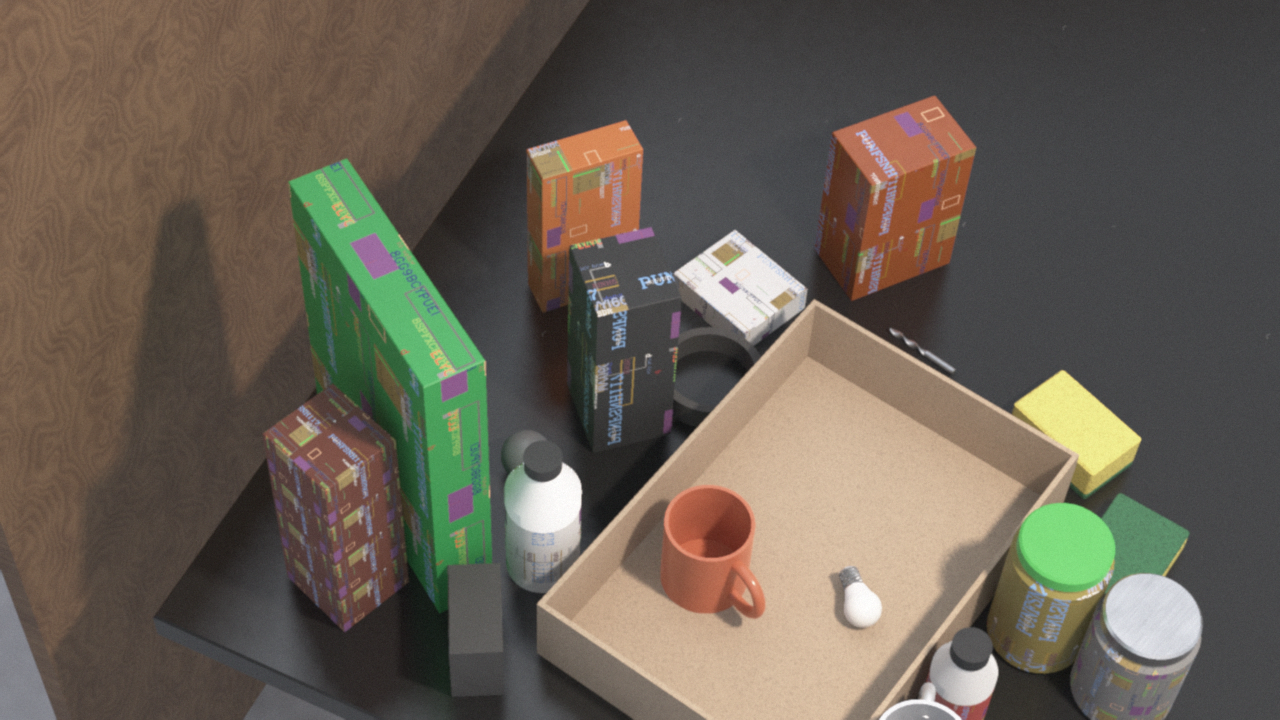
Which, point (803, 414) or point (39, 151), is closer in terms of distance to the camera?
point (39, 151)

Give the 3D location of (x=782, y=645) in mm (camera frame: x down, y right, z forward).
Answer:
(227, 113, 1748)

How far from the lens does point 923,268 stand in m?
1.982

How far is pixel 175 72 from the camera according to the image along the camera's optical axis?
67.31 inches

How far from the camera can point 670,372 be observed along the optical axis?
1798mm

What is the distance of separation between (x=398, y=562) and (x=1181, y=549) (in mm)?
641

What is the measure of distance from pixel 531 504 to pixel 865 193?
41.1 cm

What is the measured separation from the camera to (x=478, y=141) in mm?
2406

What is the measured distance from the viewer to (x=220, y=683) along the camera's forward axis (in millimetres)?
2287

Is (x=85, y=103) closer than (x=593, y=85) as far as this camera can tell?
Yes

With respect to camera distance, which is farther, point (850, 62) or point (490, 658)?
point (850, 62)

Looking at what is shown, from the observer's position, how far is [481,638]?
1.667 metres

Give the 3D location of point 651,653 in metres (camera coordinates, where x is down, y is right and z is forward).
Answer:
(0.232, 0.009, 1.739)

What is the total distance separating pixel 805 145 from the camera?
81.82 inches

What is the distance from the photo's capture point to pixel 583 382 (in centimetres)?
182.5

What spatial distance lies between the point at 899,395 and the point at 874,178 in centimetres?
18.7

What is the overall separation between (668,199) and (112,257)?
0.540 m
